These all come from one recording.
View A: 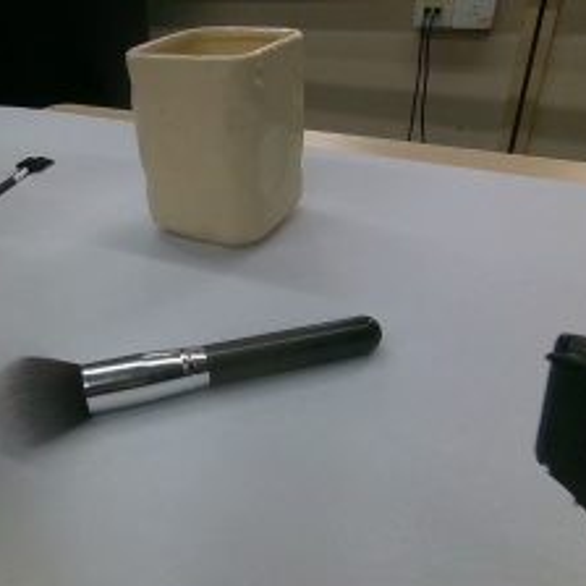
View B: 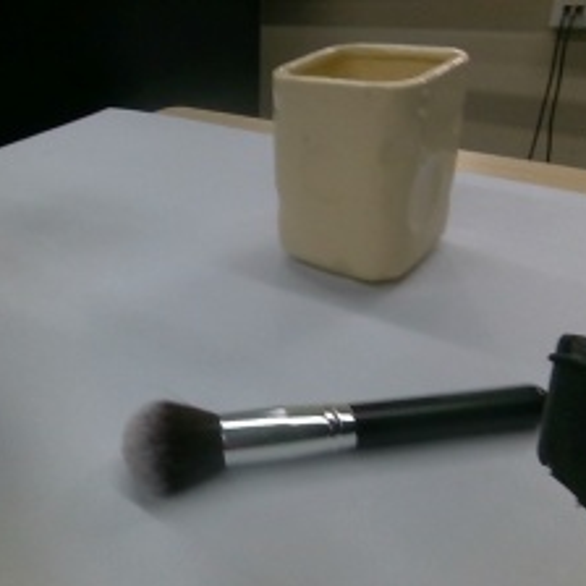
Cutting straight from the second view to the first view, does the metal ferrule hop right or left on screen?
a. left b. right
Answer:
a. left
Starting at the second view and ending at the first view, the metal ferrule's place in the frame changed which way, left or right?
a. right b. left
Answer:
b. left
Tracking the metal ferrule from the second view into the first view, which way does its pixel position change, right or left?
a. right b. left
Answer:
b. left
